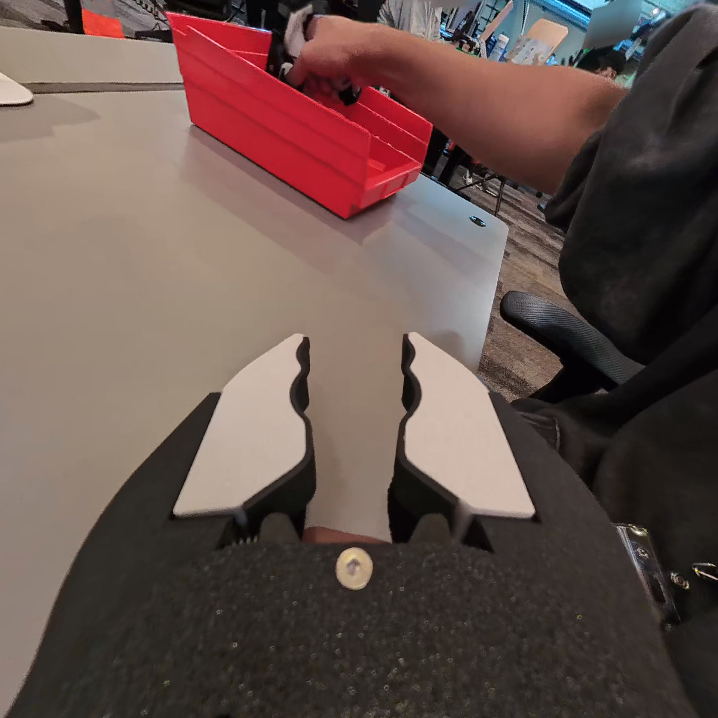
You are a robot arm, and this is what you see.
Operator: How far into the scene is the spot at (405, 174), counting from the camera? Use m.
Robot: About 0.440 metres
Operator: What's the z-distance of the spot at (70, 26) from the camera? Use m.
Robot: About 1.868 metres
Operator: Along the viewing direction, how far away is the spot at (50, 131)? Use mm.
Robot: About 309 millimetres
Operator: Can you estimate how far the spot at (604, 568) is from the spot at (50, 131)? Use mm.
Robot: About 517 millimetres
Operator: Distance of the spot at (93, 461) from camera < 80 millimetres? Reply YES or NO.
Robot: NO
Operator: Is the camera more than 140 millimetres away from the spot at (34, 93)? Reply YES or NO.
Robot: YES
